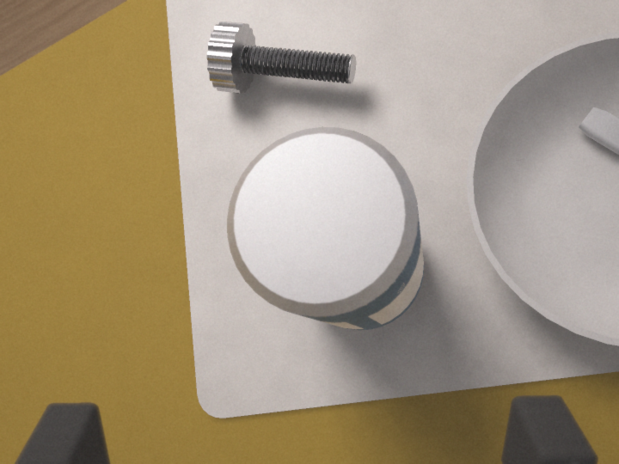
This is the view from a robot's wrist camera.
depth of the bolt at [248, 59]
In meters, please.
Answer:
0.320
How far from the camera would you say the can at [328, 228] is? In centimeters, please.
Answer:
19.0
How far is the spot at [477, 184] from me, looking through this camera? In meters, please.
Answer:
0.277
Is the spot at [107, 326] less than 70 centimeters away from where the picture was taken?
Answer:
Yes.
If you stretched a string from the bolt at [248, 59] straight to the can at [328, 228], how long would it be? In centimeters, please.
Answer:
16.6
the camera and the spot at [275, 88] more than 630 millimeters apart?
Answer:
No.
